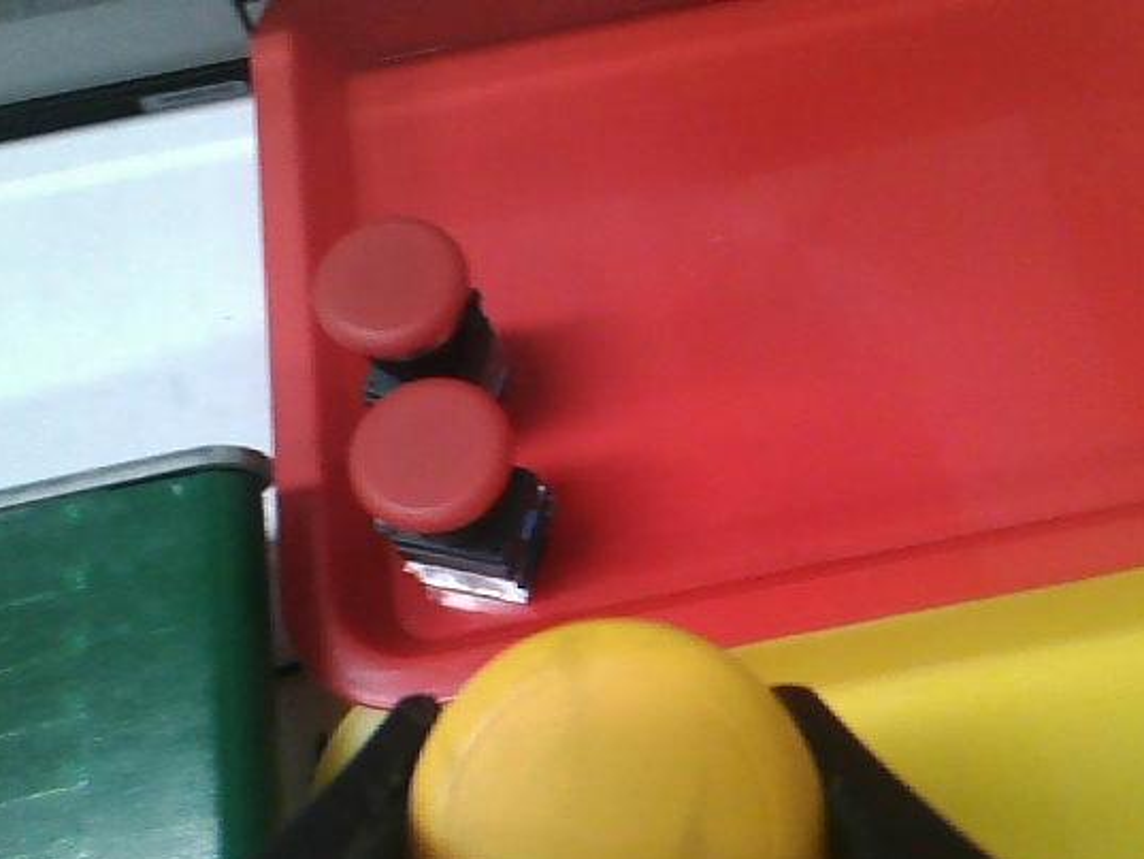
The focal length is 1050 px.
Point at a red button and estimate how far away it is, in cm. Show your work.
Location: (431, 467)
Endpoints: (350, 455), (510, 455)
Apparent size = 510 - 350 = 160 px
True size ≈ 3.7 cm
Distance = focal length * true size / apparent size = 1050 * 3.7 / 160 = 24.3 cm
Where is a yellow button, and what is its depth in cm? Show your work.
Location: (616, 798)
Endpoints: (414, 821), (823, 821)
Apparent size = 823 - 414 = 409 px
True size ≈ 3.4 cm
Distance = focal length * true size / apparent size = 1050 * 3.4 / 409 = 8.7 cm
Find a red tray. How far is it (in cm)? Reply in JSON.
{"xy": [887, 299], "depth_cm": 33.4}
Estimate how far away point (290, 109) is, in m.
0.343
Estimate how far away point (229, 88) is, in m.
0.389
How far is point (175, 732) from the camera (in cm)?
23.4
